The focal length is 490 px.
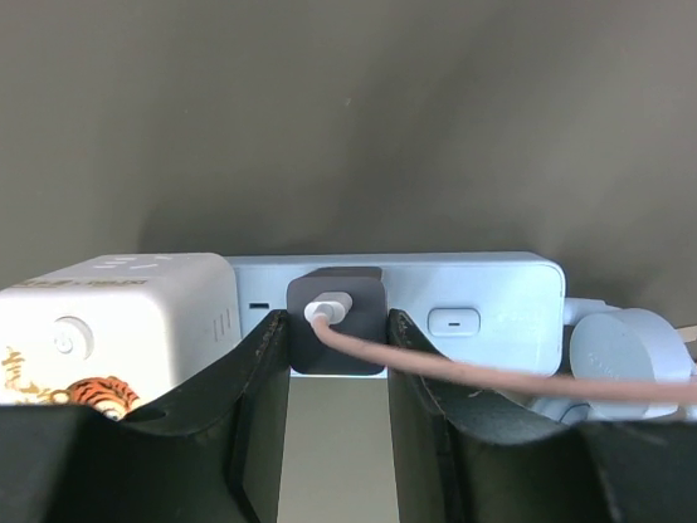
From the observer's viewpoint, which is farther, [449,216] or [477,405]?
[449,216]

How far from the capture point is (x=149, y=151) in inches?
7.93

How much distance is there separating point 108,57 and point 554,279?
0.631ft

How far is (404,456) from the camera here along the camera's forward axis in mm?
103

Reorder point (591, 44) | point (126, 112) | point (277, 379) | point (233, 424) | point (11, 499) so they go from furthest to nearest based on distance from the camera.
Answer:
point (126, 112) → point (591, 44) → point (277, 379) → point (233, 424) → point (11, 499)

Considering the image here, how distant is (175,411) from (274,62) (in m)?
0.153

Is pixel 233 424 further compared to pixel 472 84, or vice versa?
pixel 472 84

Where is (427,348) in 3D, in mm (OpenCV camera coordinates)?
(17, 19, 110)

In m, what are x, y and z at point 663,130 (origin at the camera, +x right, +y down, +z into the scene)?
(0.116, -0.048, 0.182)

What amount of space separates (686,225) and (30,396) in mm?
227

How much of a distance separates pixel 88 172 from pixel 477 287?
6.55 inches

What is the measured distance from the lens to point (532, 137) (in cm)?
18.7

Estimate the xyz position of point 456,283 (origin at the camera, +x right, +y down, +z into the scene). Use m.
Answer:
(0.038, 0.008, 0.173)

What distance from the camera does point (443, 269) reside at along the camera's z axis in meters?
0.173

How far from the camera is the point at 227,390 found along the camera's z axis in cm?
8.7

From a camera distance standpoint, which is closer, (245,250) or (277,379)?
(277,379)

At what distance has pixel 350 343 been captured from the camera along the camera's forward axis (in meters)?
0.123

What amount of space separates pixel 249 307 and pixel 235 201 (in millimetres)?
47

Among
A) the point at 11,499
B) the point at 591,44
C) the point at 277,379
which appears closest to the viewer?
the point at 11,499

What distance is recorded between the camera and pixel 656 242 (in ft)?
0.621

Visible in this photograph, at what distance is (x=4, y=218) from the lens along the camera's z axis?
214mm

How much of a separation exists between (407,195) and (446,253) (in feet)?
0.090

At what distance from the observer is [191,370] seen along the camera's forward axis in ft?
0.438
